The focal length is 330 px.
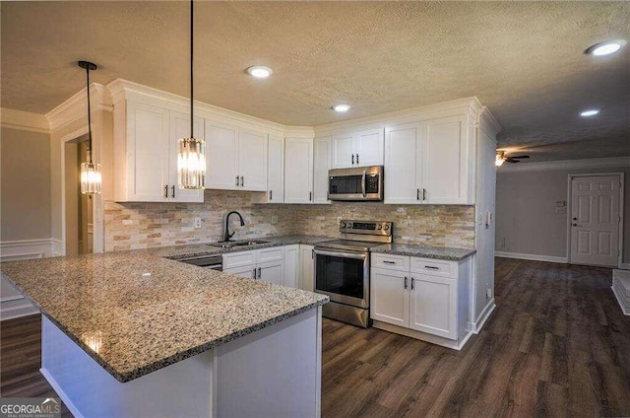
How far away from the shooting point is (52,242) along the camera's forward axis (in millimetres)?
4059

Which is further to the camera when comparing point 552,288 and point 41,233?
point 552,288

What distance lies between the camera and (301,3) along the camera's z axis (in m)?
1.66

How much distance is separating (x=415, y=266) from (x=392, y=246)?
1.55ft

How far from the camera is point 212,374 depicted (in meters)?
1.13

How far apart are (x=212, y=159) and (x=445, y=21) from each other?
8.41 feet

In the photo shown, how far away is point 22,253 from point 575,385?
18.4ft

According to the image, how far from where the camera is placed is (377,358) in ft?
9.41

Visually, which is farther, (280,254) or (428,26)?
(280,254)

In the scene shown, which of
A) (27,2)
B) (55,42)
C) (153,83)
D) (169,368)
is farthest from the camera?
(153,83)

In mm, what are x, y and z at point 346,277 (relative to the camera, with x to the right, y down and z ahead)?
(349, 769, 3701)

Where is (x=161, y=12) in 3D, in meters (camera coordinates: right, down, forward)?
(-0.81, -1.04, 1.74)

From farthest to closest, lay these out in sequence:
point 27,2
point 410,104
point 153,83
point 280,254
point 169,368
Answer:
point 280,254, point 410,104, point 153,83, point 27,2, point 169,368

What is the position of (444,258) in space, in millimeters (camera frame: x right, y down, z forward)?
(1184, 455, 3012)

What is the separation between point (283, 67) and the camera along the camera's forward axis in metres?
2.43

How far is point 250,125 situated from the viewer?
392 cm

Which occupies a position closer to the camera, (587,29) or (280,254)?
(587,29)

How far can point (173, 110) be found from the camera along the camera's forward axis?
125 inches

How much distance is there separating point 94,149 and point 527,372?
422 cm

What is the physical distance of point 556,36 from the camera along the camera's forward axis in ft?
6.40

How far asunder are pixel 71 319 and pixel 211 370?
59 cm

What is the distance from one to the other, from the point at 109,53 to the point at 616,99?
14.1ft

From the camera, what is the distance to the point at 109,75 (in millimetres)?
2602
